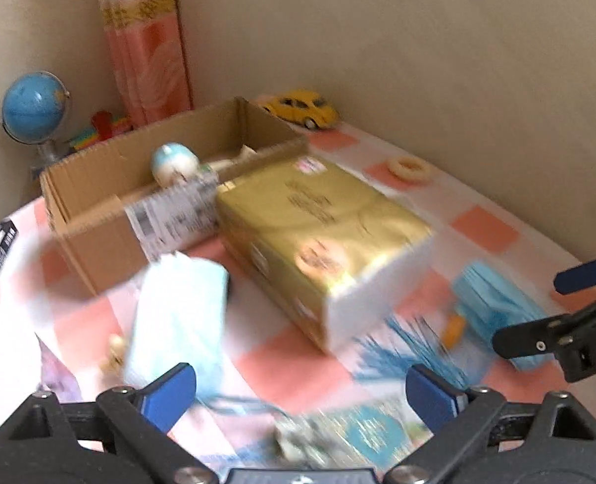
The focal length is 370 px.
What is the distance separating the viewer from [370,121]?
46.4 cm

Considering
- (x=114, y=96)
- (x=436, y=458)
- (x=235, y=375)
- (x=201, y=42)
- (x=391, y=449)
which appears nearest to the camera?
(x=436, y=458)

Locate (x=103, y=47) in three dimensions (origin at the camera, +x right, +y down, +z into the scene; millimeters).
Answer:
(-622, -647, 953)

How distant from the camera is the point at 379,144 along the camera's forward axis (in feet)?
1.457

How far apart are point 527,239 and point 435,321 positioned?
0.496 ft

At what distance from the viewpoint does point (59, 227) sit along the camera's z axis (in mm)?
256

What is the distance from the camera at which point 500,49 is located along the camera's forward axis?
0.278 meters

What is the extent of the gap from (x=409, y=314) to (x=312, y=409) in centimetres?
9.8

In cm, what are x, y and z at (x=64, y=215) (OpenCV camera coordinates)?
(-24.3, -3.4, 33.1)

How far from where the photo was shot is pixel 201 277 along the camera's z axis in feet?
0.719

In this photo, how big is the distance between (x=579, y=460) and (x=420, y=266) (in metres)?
0.193

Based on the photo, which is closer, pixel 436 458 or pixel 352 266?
pixel 436 458

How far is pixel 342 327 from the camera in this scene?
0.703ft

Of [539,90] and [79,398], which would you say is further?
[539,90]

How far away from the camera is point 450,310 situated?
0.816 ft

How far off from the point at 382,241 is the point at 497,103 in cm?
22.3

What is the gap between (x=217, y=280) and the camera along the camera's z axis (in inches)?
8.86

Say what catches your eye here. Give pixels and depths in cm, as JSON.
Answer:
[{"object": "globe", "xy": [36, 107], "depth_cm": 76.3}, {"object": "gold tissue pack", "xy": [321, 231], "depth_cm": 22.4}, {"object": "pale blue soft pack", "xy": [182, 310], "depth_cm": 20.1}, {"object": "printed packet", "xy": [355, 434], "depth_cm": 16.6}, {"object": "small blue-and-white plush", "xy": [174, 163], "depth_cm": 33.3}, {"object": "light blue knitted cloth", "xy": [494, 305], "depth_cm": 21.4}]
